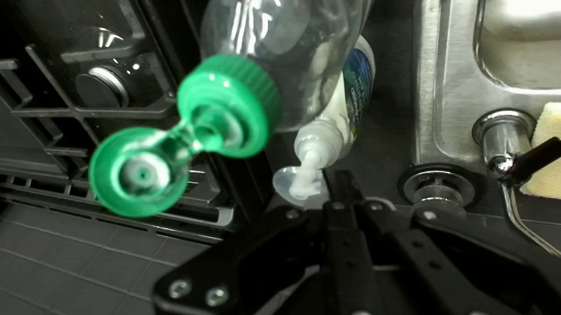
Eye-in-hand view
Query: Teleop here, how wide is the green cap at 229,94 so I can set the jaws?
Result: 28 mm
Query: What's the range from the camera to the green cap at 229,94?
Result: 85 mm
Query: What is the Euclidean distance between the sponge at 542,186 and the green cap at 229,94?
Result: 322 mm
